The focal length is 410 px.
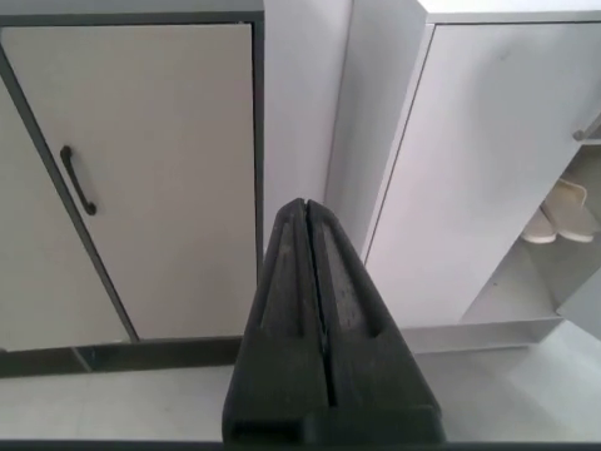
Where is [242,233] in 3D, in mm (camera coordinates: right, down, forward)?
(-96, 14, 666)

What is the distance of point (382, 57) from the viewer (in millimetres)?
608

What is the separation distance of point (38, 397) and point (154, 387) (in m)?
0.28

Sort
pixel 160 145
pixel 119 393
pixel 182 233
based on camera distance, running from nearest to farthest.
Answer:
pixel 160 145 → pixel 182 233 → pixel 119 393

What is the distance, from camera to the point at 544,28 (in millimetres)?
479

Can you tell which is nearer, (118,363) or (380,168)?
(380,168)

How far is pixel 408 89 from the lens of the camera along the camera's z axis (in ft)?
1.73

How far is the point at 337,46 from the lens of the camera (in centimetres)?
80.0

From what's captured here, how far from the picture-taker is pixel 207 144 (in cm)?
53.1

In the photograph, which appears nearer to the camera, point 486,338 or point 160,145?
point 160,145

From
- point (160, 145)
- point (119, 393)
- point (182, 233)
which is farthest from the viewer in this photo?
point (119, 393)

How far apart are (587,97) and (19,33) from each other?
2.231ft

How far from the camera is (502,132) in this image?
585mm

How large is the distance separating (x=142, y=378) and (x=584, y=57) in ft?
3.52

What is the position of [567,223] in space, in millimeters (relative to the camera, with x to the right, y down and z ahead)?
(568, -3, 926)

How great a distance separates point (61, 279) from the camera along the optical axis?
0.71m

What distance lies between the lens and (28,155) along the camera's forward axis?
0.52 m

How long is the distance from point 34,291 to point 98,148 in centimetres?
38.6

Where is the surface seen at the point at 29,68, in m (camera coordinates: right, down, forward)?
(-0.300, -0.173, 0.439)

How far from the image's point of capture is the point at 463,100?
53.5 centimetres

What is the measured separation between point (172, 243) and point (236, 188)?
6.51 inches

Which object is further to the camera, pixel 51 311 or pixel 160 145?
pixel 51 311

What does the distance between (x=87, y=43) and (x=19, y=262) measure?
1.430 feet
